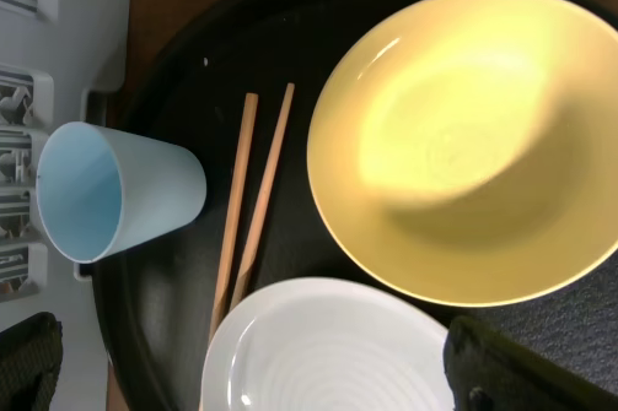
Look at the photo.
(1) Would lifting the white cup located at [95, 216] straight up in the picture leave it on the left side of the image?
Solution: yes
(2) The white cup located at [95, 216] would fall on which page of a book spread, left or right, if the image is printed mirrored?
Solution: right
